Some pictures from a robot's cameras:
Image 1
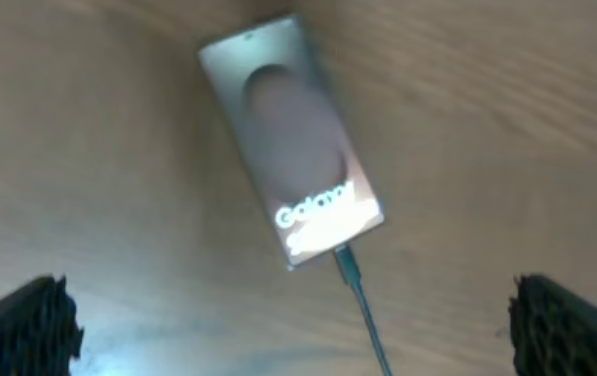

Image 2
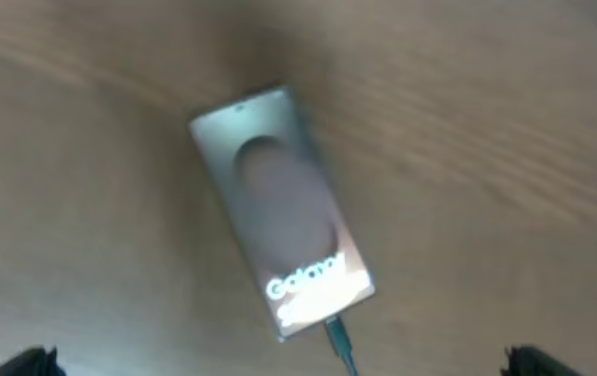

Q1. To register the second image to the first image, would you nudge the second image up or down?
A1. Up.

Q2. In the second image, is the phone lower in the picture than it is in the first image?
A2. Yes.

